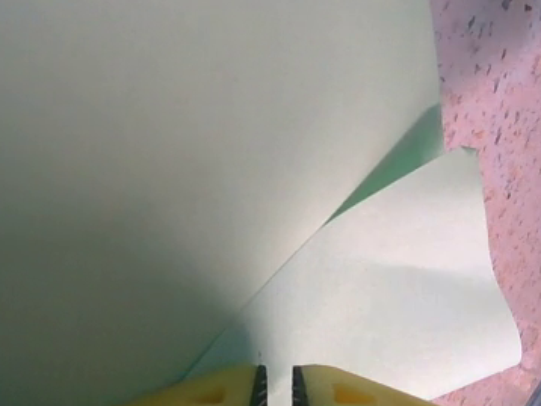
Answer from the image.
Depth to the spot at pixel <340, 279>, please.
Roughly 4.0 inches.
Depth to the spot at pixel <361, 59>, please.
Roughly 3.5 inches.
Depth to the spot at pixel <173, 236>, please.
Roughly 2.8 inches.
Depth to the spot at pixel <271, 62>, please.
Roughly 2.9 inches.
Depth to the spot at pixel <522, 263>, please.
Roughly 7.7 inches.
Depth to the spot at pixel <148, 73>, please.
Roughly 2.4 inches.
